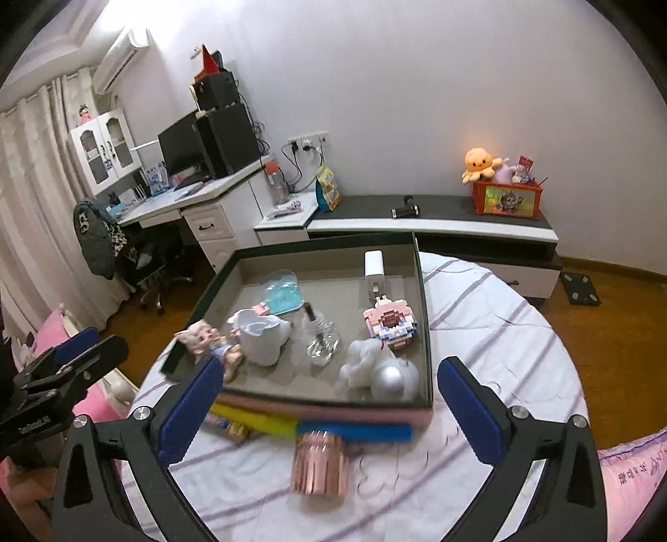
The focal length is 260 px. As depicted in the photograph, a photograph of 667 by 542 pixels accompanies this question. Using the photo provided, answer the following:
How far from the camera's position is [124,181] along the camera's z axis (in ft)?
5.68

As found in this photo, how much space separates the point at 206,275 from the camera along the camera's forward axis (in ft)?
6.35

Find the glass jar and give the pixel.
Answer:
[321, 342]

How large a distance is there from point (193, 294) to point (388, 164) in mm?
1604

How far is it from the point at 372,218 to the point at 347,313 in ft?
3.00

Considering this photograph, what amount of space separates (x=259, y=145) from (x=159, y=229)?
1052 mm

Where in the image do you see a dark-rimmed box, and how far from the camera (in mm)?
(325, 242), 366 mm

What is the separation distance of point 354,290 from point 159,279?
79.82 inches

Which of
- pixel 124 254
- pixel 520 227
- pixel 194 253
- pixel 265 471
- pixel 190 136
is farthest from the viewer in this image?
pixel 194 253

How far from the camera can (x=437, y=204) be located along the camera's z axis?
1.14m

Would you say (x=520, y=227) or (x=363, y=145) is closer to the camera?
(x=520, y=227)

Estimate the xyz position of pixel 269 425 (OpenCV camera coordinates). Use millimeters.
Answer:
(-55, 133, 214)

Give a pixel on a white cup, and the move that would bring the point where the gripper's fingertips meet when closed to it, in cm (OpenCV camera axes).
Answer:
(261, 338), offset (-7.1, 1.8, 12.8)

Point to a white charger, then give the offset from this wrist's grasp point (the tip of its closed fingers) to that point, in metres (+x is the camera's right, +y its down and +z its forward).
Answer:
(374, 265), offset (0.056, -0.062, 0.187)

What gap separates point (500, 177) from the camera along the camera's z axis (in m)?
0.87

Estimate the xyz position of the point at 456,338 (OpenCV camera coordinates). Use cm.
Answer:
(14.1, 5.8, 25.5)

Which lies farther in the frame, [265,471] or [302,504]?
[265,471]

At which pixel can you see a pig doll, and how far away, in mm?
(204,338), 277 mm

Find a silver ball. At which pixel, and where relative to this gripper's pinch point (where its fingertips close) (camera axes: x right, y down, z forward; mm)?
[394, 377], offset (53, 38, 66)

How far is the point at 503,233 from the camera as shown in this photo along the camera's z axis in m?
0.86

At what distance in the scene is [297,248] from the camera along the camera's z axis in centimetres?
38.1

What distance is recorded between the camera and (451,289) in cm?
30.9

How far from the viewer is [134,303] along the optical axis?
1.94 m
